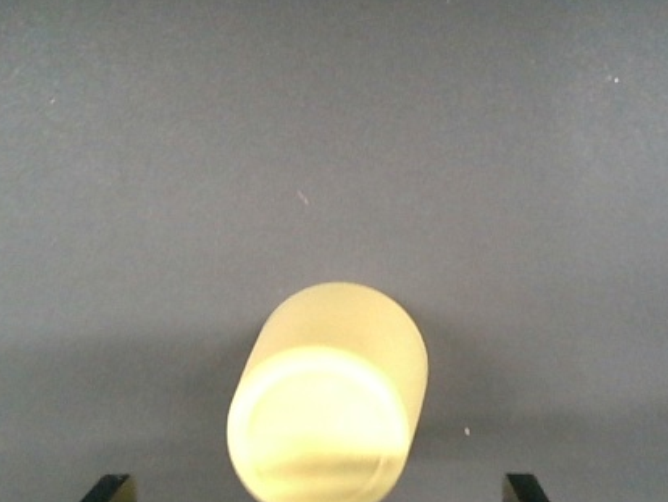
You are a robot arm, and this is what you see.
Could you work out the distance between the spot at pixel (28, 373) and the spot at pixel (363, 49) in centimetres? 20.5 cm
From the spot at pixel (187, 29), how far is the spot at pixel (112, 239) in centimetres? 9.4 cm
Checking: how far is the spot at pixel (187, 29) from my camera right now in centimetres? 26.4 cm
